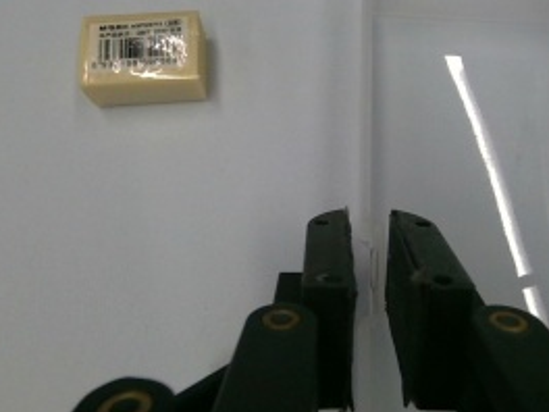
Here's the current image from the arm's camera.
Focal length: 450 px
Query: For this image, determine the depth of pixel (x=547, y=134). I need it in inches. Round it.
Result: Approximately 5 inches.
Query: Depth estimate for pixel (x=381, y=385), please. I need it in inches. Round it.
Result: Approximately 4 inches.
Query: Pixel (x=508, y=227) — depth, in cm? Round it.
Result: Approximately 12 centimeters.
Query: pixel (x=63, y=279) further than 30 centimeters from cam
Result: No.
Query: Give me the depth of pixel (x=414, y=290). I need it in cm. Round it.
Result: Approximately 7 centimeters.
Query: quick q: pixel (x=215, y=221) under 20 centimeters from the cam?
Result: Yes.
